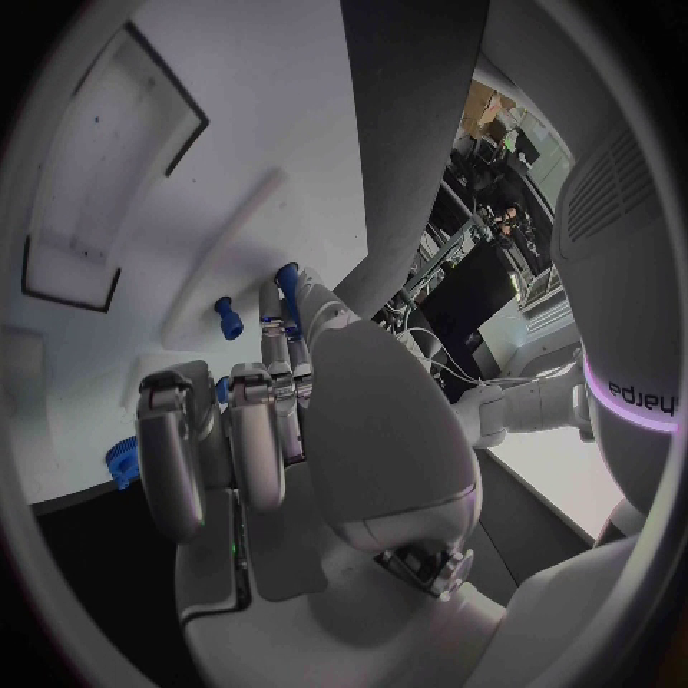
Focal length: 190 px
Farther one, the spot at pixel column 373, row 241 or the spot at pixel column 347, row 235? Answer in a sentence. Comparing the spot at pixel column 373, row 241 with the spot at pixel column 347, row 235, the object at greater depth is the spot at pixel column 373, row 241.
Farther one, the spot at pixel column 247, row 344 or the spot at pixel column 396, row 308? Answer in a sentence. Comparing the spot at pixel column 247, row 344 with the spot at pixel column 396, row 308, the object at greater depth is the spot at pixel column 396, row 308.
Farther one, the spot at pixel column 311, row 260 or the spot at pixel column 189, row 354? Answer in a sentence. Comparing the spot at pixel column 311, row 260 with the spot at pixel column 189, row 354, the object at greater depth is the spot at pixel column 311, row 260.
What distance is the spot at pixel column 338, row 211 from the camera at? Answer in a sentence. The picture puts the spot at pixel column 338, row 211 at a depth of 13.9 cm.
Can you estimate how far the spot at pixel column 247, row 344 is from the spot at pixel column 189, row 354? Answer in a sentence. A straight line from the spot at pixel column 189, row 354 to the spot at pixel column 247, row 344 would be 6.3 cm long.
